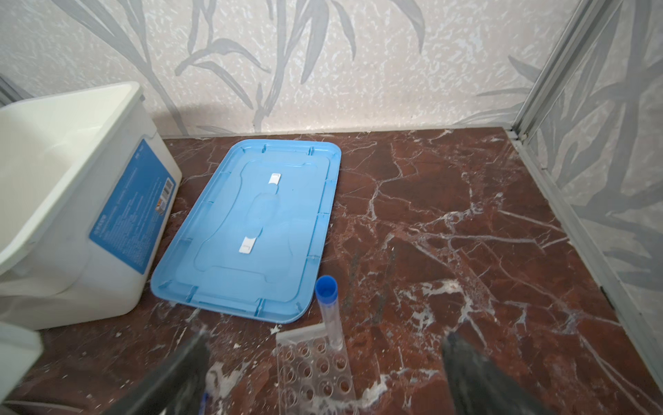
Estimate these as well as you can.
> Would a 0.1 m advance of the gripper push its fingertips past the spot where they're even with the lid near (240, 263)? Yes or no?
no
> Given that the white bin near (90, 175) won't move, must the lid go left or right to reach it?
left
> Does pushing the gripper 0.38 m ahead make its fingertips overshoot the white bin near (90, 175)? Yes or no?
yes
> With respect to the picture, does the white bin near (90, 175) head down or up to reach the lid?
down
